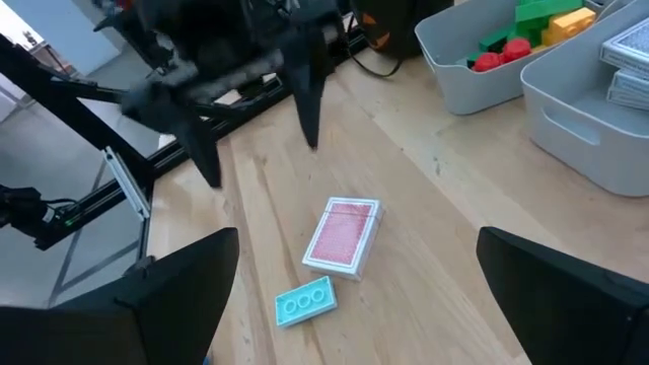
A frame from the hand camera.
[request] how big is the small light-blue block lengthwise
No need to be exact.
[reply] 7 cm
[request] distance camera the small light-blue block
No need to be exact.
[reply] 34 cm
